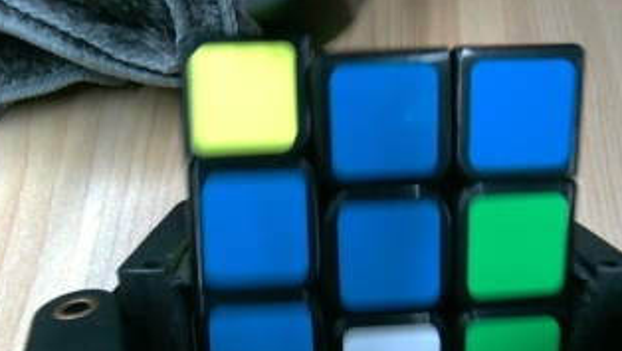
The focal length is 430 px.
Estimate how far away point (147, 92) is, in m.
0.152
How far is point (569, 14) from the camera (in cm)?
17.5
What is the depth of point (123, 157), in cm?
14.0
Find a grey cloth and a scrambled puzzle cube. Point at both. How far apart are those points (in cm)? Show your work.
Grey cloth: pixel (2, 48), depth ~ 13.2 cm
Scrambled puzzle cube: pixel (383, 161), depth ~ 5.3 cm
Gap in the image plane ~ 11.8 cm
Depth gap = 13.2 - 5.3 = 7.9 cm
Distance = sqrt(gap in the image plane**2 + depth gap**2) = sqrt(11.8**2 + 7.9**2) = 14.2 cm
